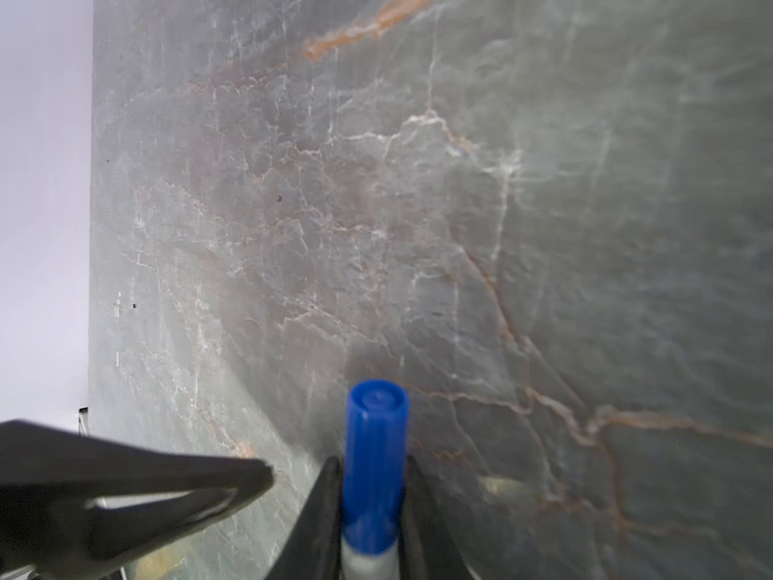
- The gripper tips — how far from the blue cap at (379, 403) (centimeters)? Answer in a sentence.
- The blue cap at (379, 403) sits 4 cm from the gripper's fingertips.
